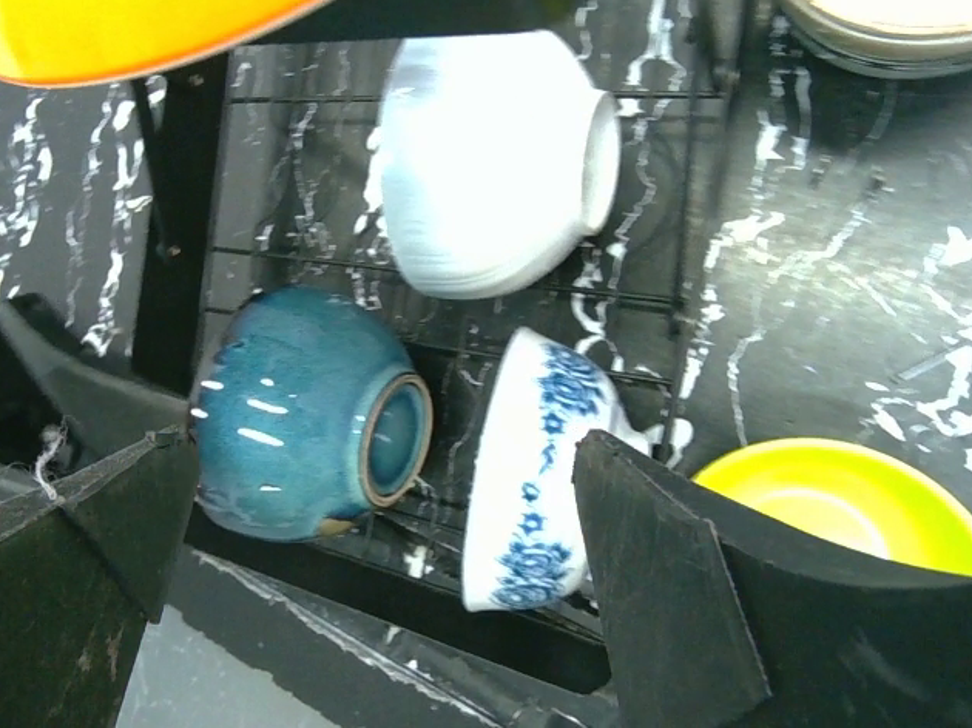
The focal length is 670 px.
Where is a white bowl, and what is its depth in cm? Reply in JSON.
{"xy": [499, 122], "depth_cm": 22.9}
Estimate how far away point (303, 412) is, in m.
0.265
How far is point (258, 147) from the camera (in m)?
0.420
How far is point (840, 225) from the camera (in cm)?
28.4
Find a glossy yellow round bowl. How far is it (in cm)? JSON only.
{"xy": [830, 488], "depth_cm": 27.4}
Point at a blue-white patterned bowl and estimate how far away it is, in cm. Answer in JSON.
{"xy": [553, 403], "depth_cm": 23.5}
